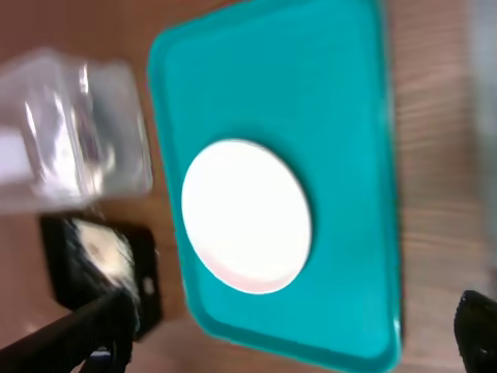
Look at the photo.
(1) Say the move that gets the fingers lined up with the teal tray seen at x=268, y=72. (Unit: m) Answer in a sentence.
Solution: You'd go 0.030 m left and 0.032 m up.
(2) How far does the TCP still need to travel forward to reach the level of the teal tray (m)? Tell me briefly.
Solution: Approx. 0.312 m.
